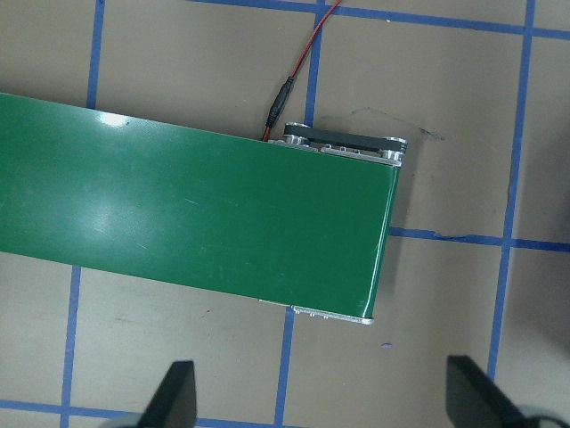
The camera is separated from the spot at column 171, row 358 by 469 mm.
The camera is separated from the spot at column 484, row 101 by 465 mm.
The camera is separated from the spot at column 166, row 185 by 394 mm.
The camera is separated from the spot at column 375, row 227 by 398 mm.
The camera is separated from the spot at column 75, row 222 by 394 mm.
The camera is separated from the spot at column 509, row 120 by 466 mm.
